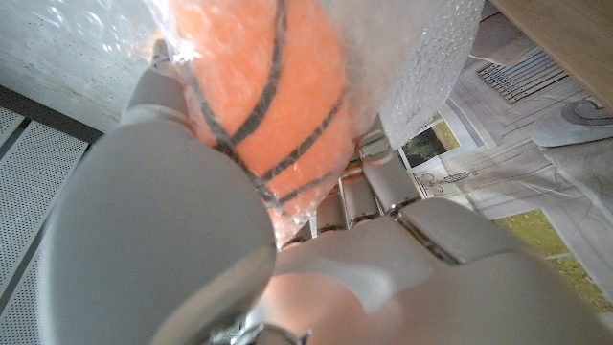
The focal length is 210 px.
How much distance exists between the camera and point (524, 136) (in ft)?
1.486

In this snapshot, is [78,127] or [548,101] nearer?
[548,101]

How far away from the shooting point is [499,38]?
1.853 ft

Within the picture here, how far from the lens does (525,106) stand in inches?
18.48

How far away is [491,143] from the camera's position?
48.7 cm

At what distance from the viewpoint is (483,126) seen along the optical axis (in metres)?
0.507

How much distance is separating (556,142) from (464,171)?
0.506 ft

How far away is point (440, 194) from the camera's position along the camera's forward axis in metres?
0.480

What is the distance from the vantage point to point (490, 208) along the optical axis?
42.0 centimetres

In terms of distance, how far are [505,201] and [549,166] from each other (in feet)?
0.343

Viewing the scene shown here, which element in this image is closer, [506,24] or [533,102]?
[533,102]

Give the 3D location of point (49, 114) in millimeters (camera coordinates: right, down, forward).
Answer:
(-1085, -251, 917)

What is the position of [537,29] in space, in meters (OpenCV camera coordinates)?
(0.513, -0.297, 0.464)

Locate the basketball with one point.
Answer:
(260, 106)

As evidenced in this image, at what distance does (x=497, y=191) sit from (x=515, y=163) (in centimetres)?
7.9

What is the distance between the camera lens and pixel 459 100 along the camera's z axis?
1.850ft

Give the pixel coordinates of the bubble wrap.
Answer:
(431, 67)

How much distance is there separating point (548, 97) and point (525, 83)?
0.056m

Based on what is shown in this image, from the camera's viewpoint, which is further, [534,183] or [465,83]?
[465,83]
